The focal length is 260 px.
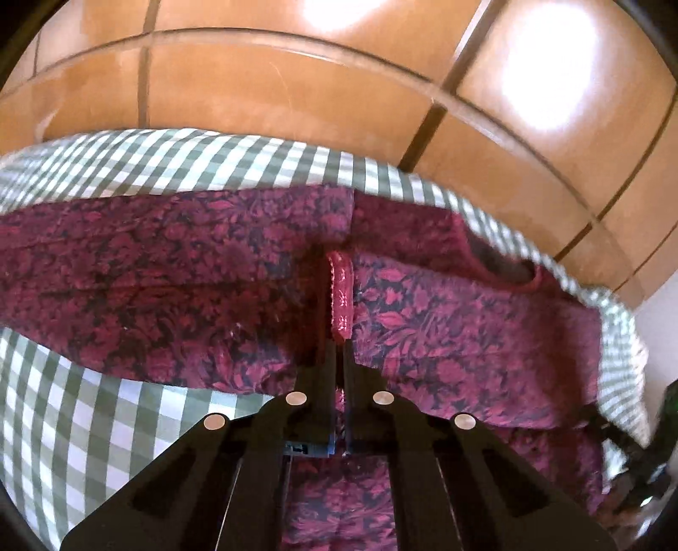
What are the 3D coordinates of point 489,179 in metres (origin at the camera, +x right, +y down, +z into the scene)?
(0.225, -0.156, 0.316)

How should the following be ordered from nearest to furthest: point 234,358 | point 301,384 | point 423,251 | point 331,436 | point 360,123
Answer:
point 331,436 < point 301,384 < point 234,358 < point 423,251 < point 360,123

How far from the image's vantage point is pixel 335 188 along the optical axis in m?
0.208

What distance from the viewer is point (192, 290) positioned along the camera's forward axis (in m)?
0.130

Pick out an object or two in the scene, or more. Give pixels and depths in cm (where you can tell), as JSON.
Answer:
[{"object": "dark red floral garment", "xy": [170, 275], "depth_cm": 13.0}, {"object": "green checked sheet", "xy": [85, 424]}, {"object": "bright red hem", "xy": [339, 292], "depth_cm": 13.3}]

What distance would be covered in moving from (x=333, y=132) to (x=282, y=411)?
0.317 metres

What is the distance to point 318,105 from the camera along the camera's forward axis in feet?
0.856

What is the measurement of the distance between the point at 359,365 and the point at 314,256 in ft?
0.284

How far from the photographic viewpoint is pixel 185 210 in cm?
16.1

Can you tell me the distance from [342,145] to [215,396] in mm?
311

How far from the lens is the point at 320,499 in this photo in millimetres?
92

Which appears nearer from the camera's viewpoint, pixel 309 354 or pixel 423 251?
pixel 309 354

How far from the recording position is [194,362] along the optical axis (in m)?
0.111

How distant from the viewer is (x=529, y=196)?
32.2 cm

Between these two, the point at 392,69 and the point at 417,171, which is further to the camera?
the point at 417,171

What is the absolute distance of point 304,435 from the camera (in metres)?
0.065

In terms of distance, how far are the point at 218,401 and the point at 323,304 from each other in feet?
0.257

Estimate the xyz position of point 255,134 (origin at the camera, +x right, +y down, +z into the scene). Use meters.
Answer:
(-0.108, -0.197, 0.289)
